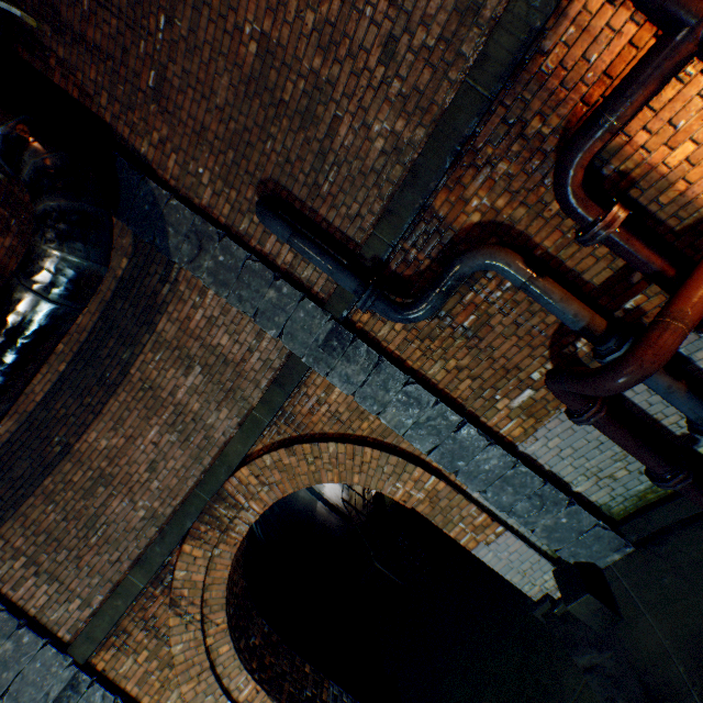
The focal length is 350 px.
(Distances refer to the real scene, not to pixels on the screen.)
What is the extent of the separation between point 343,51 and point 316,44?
0.84 feet

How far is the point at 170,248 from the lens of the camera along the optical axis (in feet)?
13.8

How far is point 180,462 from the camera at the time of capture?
489 centimetres

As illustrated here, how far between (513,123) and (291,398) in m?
3.67

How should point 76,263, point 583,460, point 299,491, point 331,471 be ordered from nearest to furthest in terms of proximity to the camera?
point 76,263, point 583,460, point 331,471, point 299,491

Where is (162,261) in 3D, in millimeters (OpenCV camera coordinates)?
(-2430, -1148, 4508)

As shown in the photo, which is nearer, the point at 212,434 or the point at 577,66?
the point at 577,66

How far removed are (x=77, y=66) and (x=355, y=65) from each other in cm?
335

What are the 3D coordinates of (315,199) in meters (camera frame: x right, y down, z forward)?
(-0.38, -1.61, 3.71)

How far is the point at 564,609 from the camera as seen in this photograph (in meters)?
4.37

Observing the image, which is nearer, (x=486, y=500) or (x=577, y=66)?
(x=577, y=66)

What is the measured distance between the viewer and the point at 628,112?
216cm

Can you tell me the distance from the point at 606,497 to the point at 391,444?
2.52 metres

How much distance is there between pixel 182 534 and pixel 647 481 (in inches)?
224

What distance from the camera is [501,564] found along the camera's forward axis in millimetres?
4684

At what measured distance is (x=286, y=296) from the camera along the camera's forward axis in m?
4.04

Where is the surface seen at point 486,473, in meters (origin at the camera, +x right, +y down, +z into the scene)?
(1.58, 1.44, 4.13)

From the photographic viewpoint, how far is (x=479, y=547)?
4684 millimetres

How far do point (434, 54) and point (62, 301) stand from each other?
392 cm

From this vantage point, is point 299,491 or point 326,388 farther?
point 299,491

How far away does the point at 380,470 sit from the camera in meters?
4.49

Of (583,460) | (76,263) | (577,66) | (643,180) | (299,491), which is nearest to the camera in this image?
(577,66)

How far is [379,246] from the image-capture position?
11.8 ft
